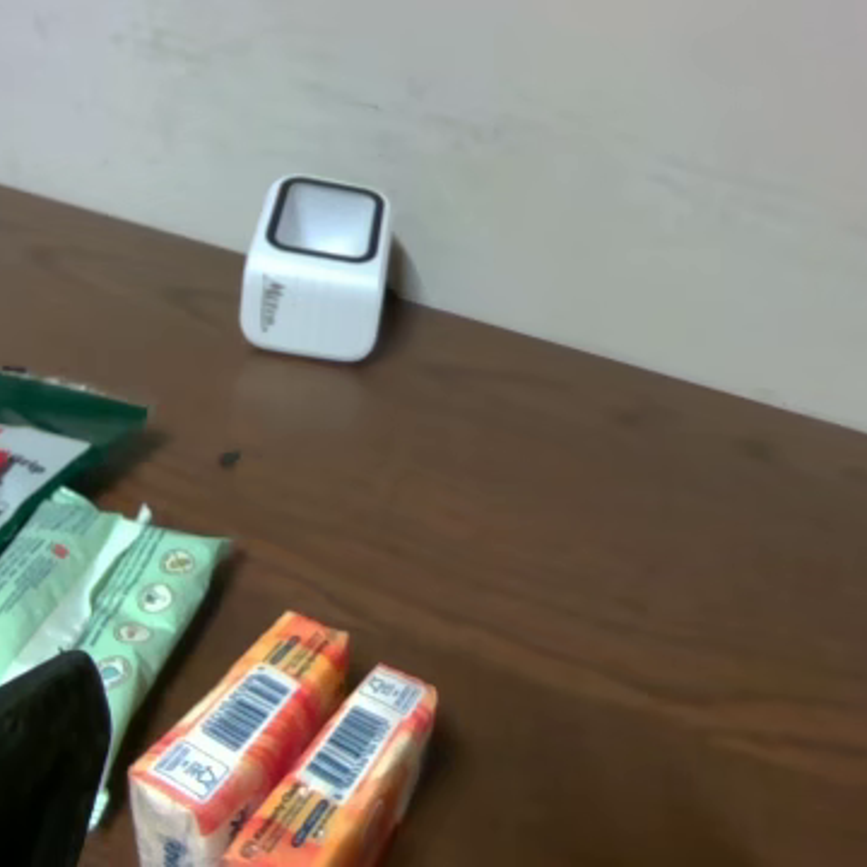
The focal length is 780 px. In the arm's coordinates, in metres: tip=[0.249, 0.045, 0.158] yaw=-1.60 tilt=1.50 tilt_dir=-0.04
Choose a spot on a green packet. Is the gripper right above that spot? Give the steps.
Green packet: at (95, 586)
Going straight down, the gripper lands: below the image
Gap right in the image ~ -0.122 m
Gap up in the image ~ 0.155 m
Image right, in the arm's axes = (cos(yaw), sin(yaw)) = (cos(-1.60), sin(-1.60)) = (-0.029, -1.000)
Image up, in the arm's axes = (-sin(yaw), cos(yaw)) = (1.000, -0.029)
Move = gap right * image right + gap up * image up = -0.122 * (-0.029, -1.000) + 0.155 * (1.000, -0.029) = (0.159, 0.118) m
Target = tip + move = (0.249, 0.045) + (0.159, 0.118) = (0.408, 0.163) m
Distance to move = sqrt(0.159**2 + 0.118**2) = 0.198 m
Lined up (within 0.02 m)? 0.198 >= 0.02, so no
